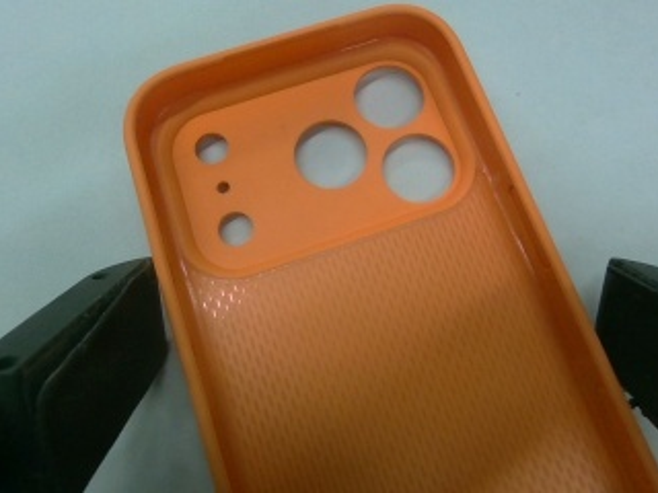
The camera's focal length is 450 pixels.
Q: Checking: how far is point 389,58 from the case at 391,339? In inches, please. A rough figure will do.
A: 3 inches
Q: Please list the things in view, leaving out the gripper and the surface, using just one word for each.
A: Case
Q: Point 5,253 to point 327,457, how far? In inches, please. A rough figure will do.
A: 3 inches
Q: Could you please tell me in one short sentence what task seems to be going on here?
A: The gripper seems to be picking up or putting down an orange phone case.
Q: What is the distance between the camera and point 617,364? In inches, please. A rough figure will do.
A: 3 inches
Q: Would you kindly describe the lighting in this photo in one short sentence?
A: The lighting is rather dim, with a few small shiny highlights.
